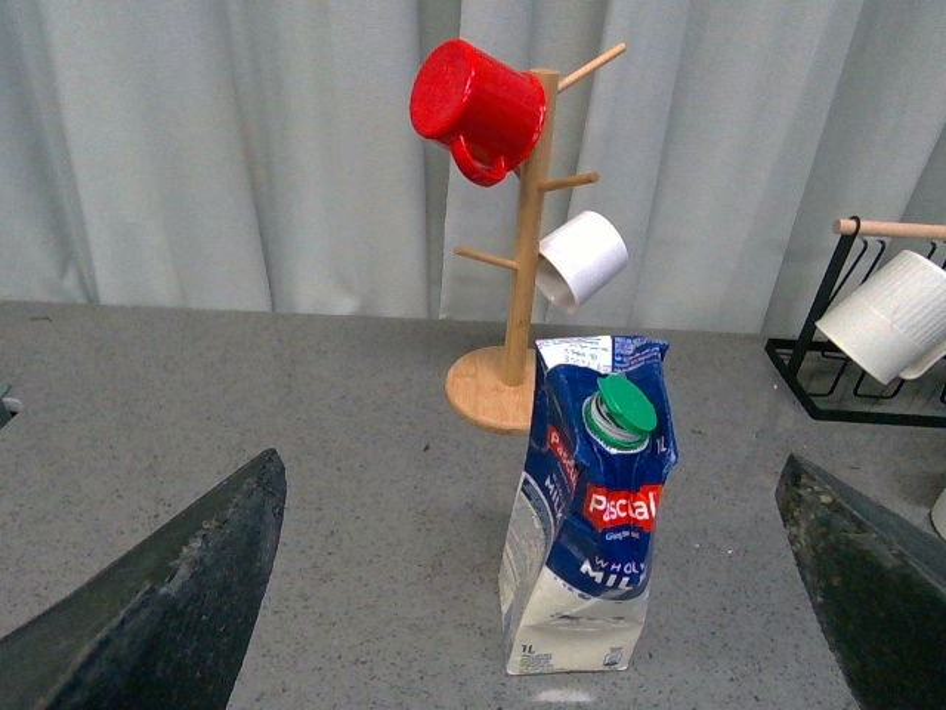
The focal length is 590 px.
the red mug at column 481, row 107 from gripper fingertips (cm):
33.2
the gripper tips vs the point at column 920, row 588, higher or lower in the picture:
higher
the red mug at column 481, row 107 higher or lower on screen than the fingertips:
higher
